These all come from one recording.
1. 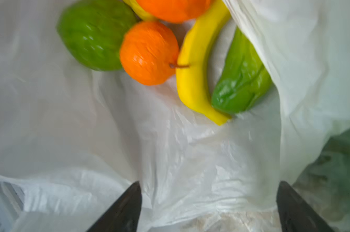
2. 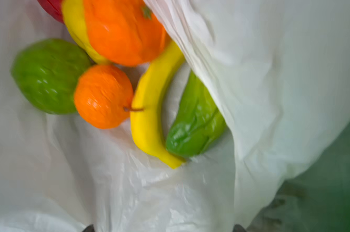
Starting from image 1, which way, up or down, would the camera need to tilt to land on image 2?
Up.
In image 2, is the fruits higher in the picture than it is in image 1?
No.
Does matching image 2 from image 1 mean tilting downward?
No.
